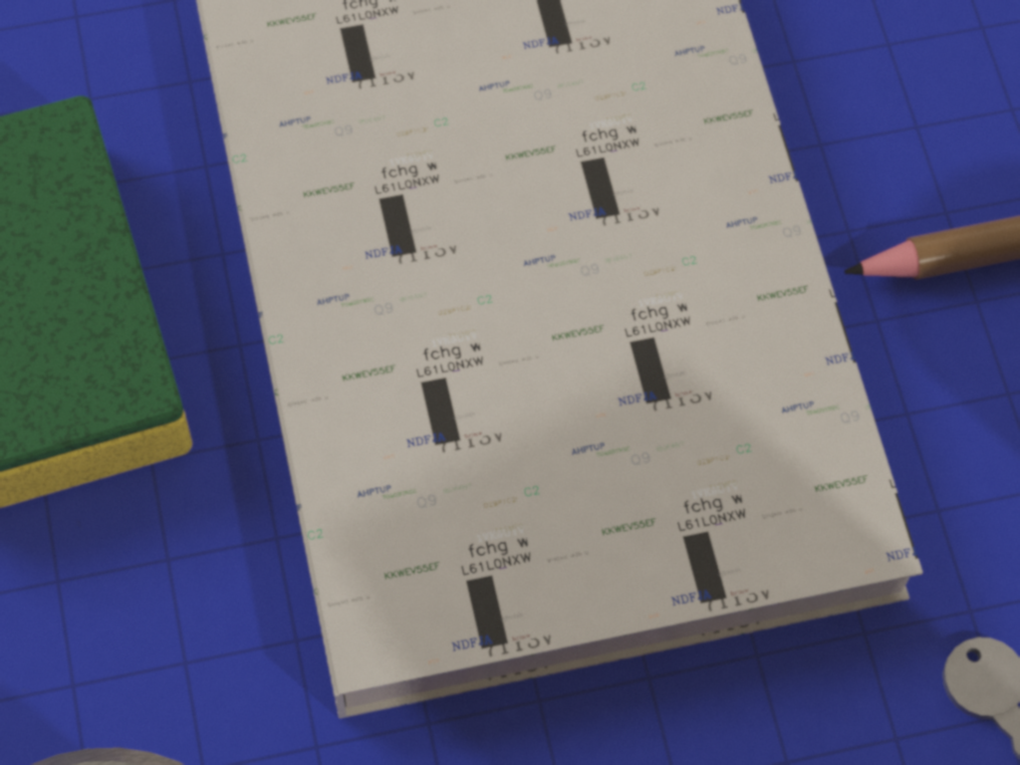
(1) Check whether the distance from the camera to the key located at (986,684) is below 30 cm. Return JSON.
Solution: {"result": false}
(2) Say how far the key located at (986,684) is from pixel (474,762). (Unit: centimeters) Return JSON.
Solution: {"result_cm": 13.4}
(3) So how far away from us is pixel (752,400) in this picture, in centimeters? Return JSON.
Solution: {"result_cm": 60.9}
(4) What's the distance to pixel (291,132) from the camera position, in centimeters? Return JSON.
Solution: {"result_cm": 64.1}
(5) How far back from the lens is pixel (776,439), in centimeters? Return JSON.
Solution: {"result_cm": 60.4}
